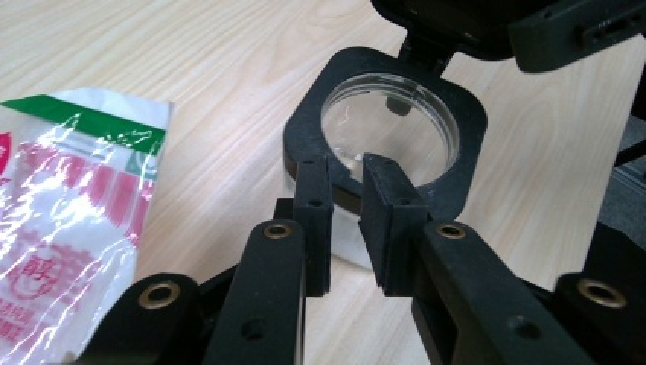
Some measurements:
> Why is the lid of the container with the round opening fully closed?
The lid is not closed; it is flipped open.
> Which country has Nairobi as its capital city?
Kenya
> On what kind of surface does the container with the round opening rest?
A light wood-grain tabletop
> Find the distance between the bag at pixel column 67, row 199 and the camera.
I'd estimate 135 millimetres.
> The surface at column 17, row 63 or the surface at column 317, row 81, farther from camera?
The surface at column 17, row 63 lies farther out.
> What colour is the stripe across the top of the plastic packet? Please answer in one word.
Green
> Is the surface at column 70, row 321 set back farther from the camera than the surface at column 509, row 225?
No.
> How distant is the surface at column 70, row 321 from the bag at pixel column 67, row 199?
48 millimetres or so.
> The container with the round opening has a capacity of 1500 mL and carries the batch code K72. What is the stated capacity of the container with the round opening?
1500 mL
